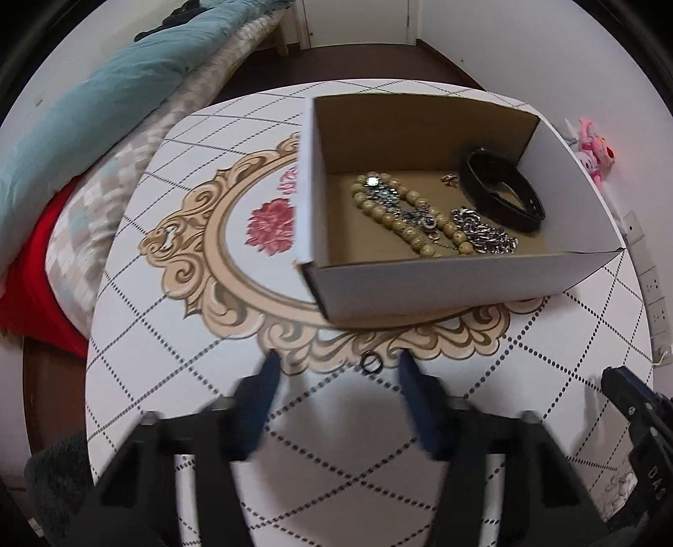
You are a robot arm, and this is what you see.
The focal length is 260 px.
Query: Which would the camera see as farther away: the tablecloth at 176,345 or the cardboard box at 441,273?
Result: Looks like the tablecloth.
Query: Guess how far point 518,297 is from the lens. (in m)
Result: Estimated at 0.131 m.
Query: Quick check: how far is point 506,240 from the table at 176,319? (in m)
Result: Straight line: 0.236 m.
Query: what is distance between the tablecloth at 176,345 and the cardboard box at 441,273
(in m)
Result: It's about 0.163 m.
Query: In this picture, how far from the camera is the table at 176,319? (in m)
Result: 0.152 m or so.
Query: depth from camera for point 501,288
(in m)
Result: Depth: 0.113 m.
